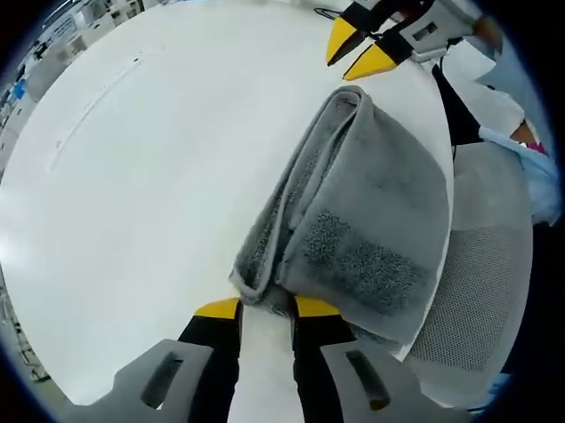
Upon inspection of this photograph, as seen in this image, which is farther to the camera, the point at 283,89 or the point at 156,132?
the point at 283,89

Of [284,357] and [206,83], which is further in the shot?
[206,83]

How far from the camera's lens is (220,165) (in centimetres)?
15.1

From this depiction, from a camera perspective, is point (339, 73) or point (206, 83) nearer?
point (206, 83)

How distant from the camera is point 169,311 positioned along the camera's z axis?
0.117 m

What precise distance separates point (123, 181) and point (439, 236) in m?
0.308

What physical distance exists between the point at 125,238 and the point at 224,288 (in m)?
0.101

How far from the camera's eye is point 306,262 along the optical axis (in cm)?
12.6

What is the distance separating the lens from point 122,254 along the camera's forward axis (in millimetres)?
118

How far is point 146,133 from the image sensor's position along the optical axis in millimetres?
146

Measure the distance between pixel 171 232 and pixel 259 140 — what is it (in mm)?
110

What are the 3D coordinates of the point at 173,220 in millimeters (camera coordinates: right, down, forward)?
(-87, 7, 134)

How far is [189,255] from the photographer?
0.131 m

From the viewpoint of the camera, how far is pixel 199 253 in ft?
0.435

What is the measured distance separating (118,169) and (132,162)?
1.8 centimetres

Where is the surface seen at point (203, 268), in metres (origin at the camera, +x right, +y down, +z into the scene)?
(-0.060, 0.044, 0.131)

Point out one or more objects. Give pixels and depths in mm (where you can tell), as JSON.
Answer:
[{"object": "white worktop", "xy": [158, 157], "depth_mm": 143}, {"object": "mesh chair", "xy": [483, 281]}, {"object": "towel", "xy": [368, 219]}]

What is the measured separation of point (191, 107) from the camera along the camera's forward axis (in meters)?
0.161
